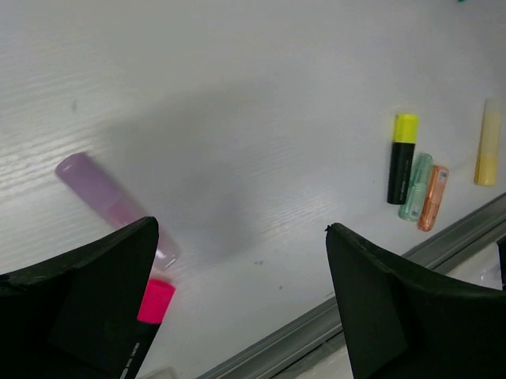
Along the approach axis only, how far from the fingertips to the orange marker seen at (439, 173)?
18.3 centimetres along the approach axis.
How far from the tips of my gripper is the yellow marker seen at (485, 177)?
The fingertips are 42.4 centimetres from the yellow marker seen at (485, 177).
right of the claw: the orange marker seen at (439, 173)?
yes
